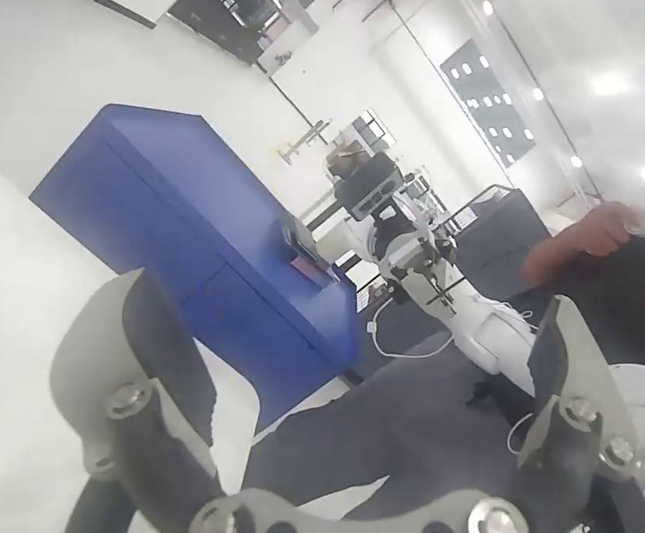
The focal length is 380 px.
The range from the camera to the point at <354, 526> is six centimetres.
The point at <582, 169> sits five hundred fifty-eight centimetres from the camera.
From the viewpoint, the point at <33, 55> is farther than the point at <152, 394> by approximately two hundred seventeen centimetres.
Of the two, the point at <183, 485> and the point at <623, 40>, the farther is the point at <623, 40>.
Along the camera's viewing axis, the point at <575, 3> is four hundred eight centimetres out.
